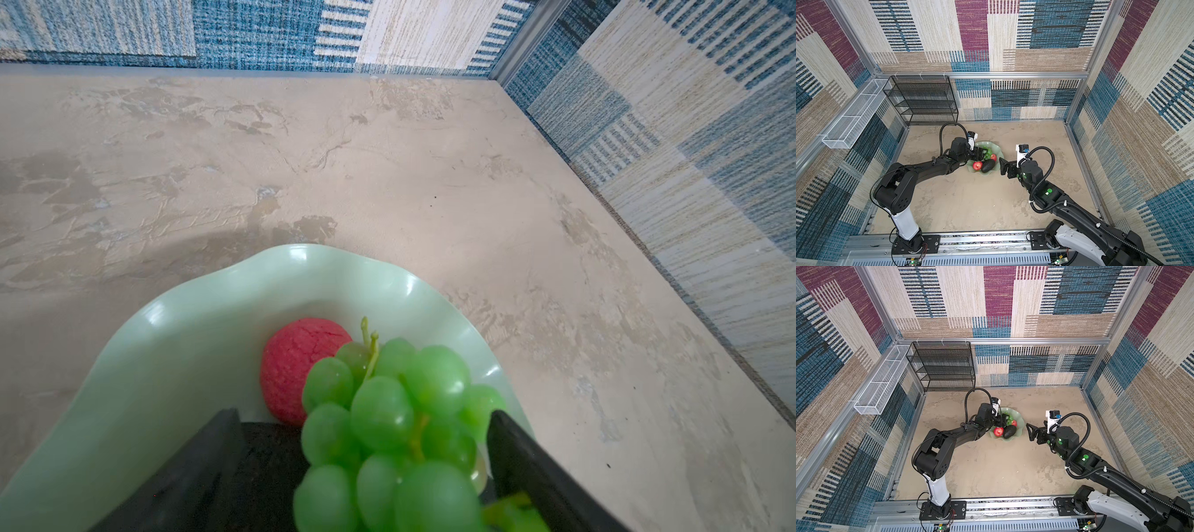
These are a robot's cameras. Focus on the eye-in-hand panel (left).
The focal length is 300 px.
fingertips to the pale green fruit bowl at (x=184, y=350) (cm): 10
